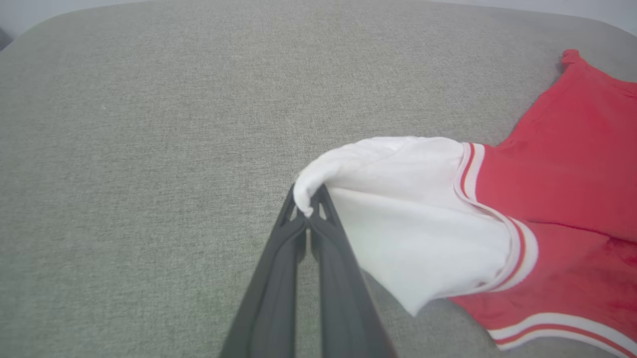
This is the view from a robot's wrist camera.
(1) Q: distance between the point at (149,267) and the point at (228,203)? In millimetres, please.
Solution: 58
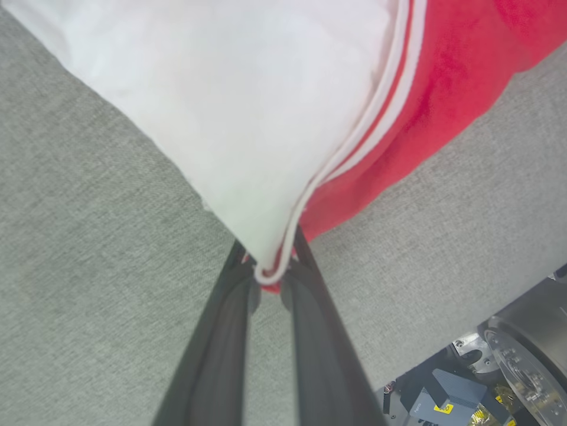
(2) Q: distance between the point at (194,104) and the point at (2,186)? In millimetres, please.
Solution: 87
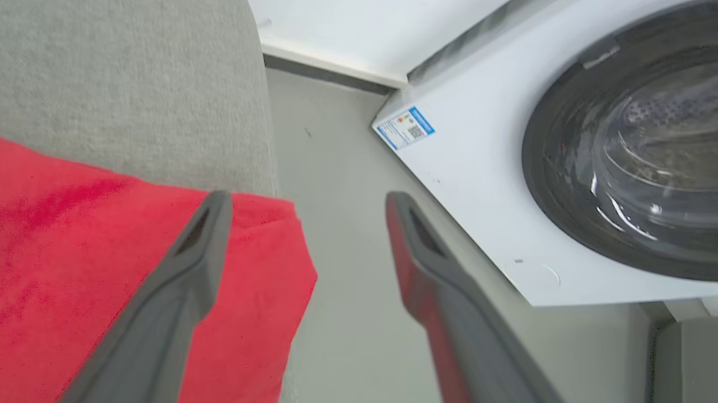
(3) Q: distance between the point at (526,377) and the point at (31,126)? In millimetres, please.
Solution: 224
